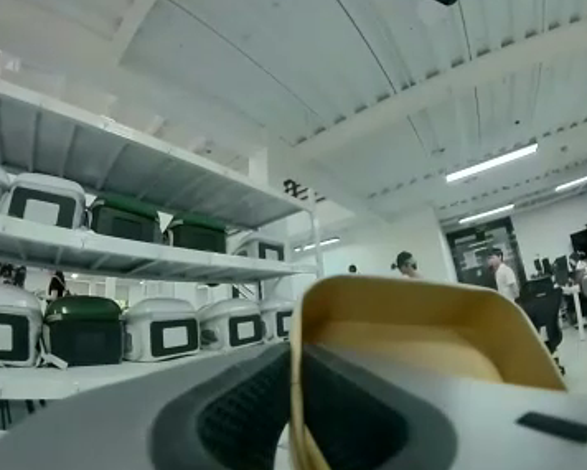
Point (286, 10) is how far from the camera?
1.21 meters
Looking at this photo, is point (478, 116) or point (388, 38) farther from where the picture was taken?
Point (478, 116)
Of point (269, 25) and point (371, 126), which is a longer way from the camera?
Point (371, 126)
Tell me the distance from the camera to point (370, 35).
1.39 meters
what depth is point (117, 144) at
0.81 meters
